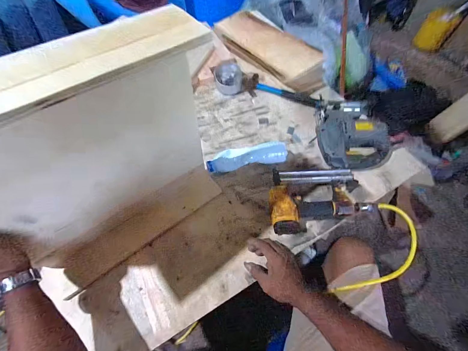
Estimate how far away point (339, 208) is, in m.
0.53
